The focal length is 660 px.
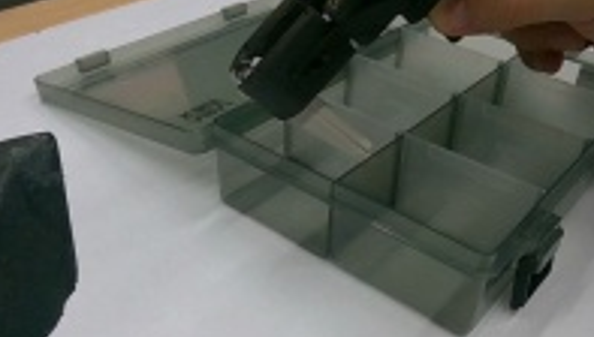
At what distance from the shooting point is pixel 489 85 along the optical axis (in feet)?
1.074

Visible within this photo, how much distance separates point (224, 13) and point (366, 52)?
0.149m

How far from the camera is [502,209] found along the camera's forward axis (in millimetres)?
254

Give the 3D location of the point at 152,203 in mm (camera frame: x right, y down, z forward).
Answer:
(-64, 16, 297)

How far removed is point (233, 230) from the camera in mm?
282

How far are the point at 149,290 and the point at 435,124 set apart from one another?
14.2cm

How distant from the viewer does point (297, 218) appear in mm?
266

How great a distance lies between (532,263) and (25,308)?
193 mm

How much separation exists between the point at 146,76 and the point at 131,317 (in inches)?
7.32

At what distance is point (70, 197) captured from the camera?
0.974 ft

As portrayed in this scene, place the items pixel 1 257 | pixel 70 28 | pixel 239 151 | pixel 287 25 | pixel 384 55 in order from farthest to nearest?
pixel 70 28 → pixel 384 55 → pixel 239 151 → pixel 287 25 → pixel 1 257

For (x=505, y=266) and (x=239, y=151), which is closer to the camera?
(x=505, y=266)

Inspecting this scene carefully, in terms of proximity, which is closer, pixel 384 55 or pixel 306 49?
pixel 306 49

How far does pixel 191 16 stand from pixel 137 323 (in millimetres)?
294

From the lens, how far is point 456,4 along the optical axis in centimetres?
22.7

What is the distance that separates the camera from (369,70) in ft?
1.093

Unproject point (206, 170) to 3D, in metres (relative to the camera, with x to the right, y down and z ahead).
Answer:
(-0.043, 0.001, 0.319)

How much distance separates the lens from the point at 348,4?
0.222 metres

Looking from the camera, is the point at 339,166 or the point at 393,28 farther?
the point at 393,28

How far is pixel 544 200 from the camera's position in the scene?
0.234 metres

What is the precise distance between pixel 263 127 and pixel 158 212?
0.063m

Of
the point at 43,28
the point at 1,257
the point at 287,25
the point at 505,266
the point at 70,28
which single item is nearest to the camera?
the point at 1,257

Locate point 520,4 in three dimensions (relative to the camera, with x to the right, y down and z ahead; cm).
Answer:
(7.6, -5.6, 22.1)
